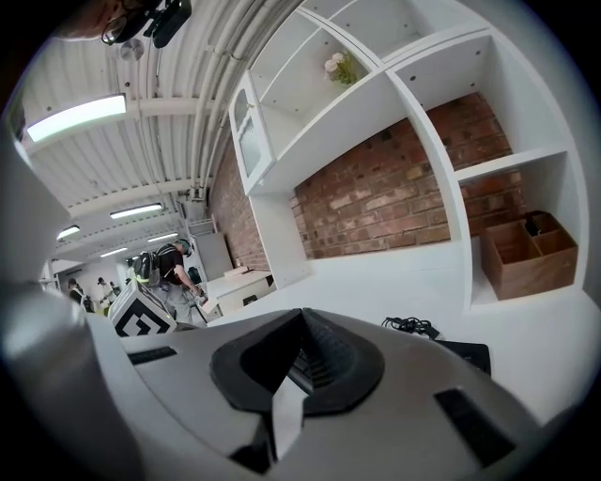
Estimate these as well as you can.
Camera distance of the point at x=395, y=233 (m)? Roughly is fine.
About 0.51 meters.

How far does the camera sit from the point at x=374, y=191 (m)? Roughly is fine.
About 0.54 meters.

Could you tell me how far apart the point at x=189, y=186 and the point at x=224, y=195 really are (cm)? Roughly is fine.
Roughly 146 centimeters in a straight line.

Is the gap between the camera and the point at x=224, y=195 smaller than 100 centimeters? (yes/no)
no

